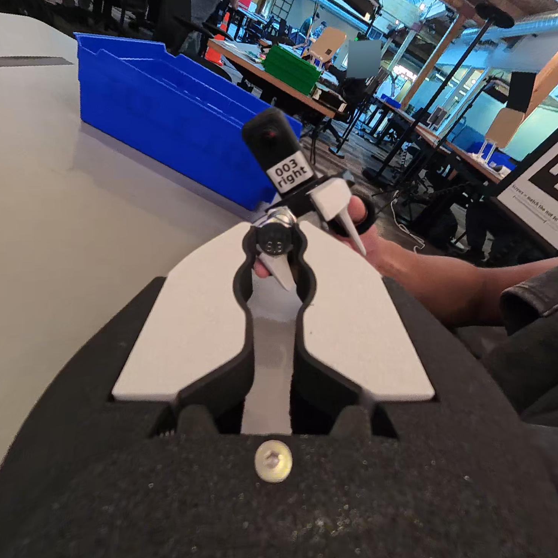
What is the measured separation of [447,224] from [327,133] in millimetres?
2614

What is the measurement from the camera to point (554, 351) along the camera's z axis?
30.6cm

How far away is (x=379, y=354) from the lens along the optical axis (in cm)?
7.3

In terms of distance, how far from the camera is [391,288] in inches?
3.58

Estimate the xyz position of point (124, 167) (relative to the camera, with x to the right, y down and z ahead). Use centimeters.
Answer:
(-19.1, -14.1, 36.8)

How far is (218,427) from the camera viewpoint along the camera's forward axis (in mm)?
216

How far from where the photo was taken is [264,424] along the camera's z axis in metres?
0.233

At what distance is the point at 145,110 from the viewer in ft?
1.194

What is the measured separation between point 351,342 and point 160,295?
5.4 cm

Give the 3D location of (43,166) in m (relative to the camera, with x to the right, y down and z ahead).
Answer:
(-0.243, -0.118, 0.304)

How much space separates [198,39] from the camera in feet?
10.561

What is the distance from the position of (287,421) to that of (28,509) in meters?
0.209

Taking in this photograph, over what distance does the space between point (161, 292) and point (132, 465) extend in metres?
0.047

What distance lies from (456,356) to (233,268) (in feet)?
0.211

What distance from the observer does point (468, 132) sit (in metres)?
2.774

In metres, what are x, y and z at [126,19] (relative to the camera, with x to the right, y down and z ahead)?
(-1.989, -3.400, 3.641)

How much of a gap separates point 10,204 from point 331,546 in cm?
33.4

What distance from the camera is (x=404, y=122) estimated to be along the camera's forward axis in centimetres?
417.0
